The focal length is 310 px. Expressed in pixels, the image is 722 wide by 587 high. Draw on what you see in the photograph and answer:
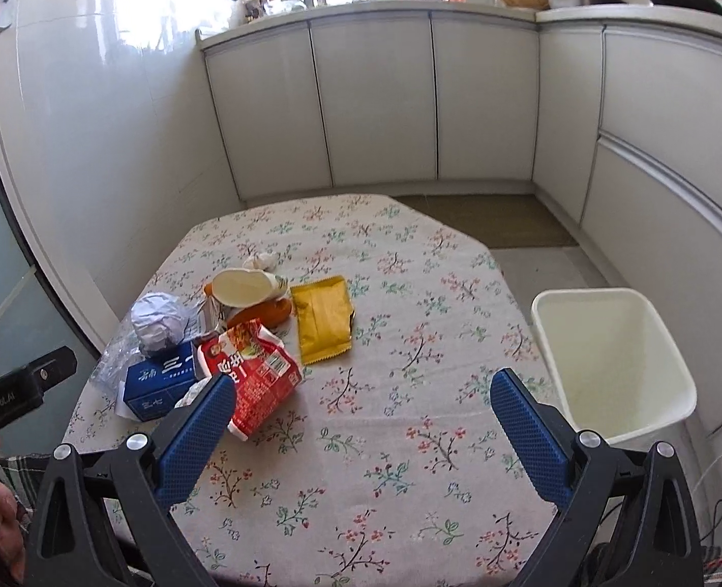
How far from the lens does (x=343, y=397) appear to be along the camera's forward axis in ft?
0.992

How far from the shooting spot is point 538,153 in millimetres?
977

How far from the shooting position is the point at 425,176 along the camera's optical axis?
44.10 inches

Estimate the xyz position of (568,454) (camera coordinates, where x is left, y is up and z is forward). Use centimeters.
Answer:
(-5.2, -4.1, 5.8)

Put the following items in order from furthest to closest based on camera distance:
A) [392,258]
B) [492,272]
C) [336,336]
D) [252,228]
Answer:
1. [252,228]
2. [392,258]
3. [492,272]
4. [336,336]

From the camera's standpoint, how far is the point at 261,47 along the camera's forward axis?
2.581 feet

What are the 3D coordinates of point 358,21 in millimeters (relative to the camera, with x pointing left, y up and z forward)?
(10, 884, 734)

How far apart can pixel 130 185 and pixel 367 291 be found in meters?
0.650

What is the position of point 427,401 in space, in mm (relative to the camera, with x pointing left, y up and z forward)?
(-65, -105, 288)

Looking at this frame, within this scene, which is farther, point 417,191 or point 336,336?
point 417,191

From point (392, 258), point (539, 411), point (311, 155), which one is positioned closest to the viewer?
point (539, 411)

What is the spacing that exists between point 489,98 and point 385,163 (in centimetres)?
46.7

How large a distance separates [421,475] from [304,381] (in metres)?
0.156

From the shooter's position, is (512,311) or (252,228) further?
(252,228)

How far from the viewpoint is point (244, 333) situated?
32.4 centimetres

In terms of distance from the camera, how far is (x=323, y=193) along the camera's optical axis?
1.186 m

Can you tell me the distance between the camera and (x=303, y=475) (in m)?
0.242

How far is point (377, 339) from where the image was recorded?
0.356 meters

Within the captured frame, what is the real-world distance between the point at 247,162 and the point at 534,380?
1.182 m

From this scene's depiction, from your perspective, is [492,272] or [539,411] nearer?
[539,411]

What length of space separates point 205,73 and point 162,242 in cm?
66.7

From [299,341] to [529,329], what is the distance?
276 millimetres

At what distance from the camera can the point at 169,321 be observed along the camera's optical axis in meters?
0.302
